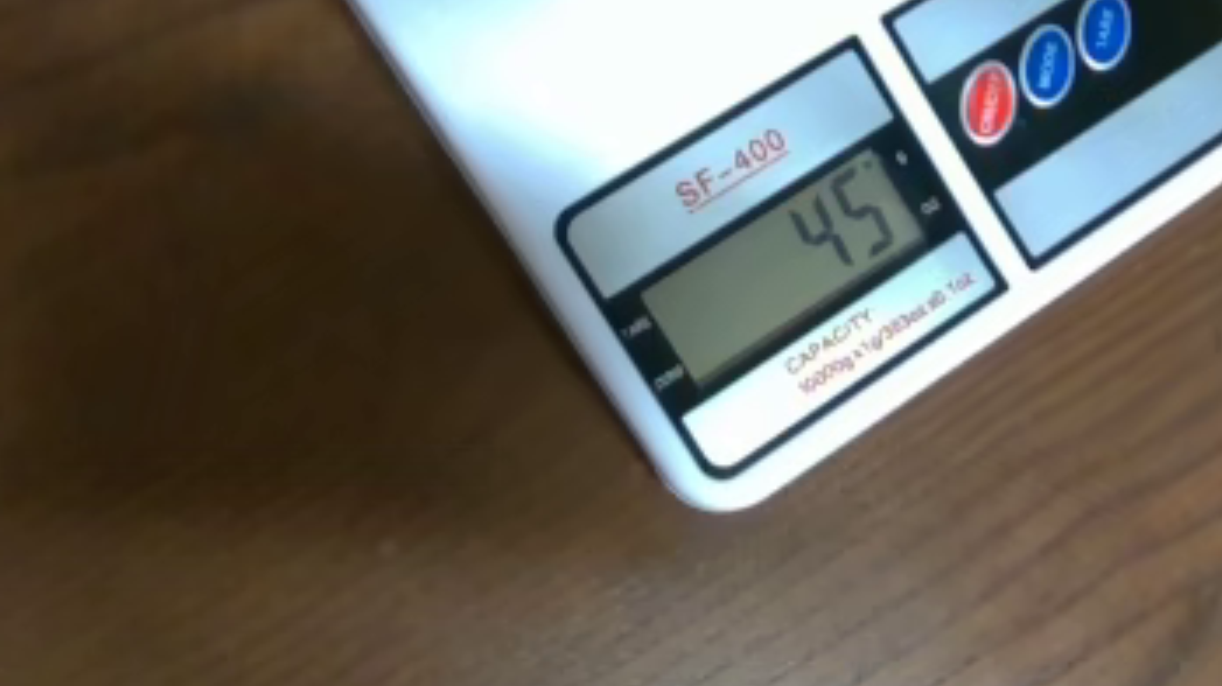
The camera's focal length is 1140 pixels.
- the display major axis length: 0.051 meters
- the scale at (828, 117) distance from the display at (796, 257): 0.027 meters
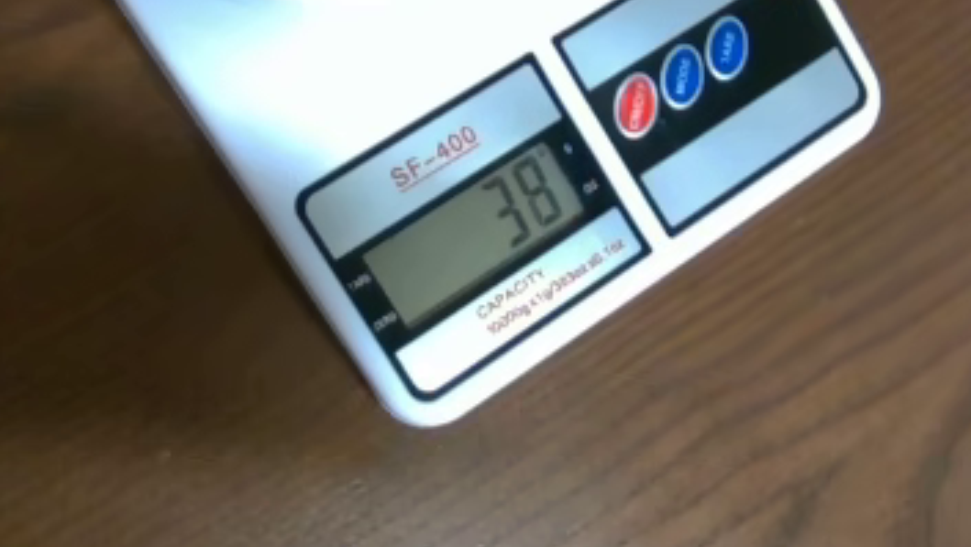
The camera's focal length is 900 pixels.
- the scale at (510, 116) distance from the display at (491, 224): 0.026 meters
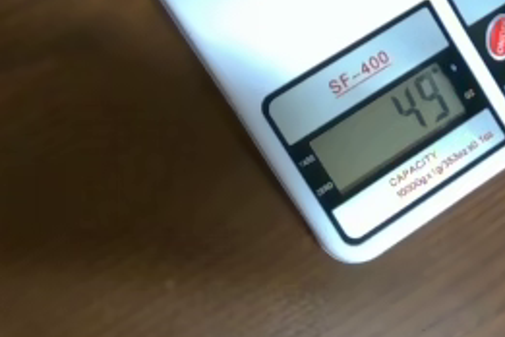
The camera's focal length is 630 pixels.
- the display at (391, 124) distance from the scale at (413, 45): 0.028 meters
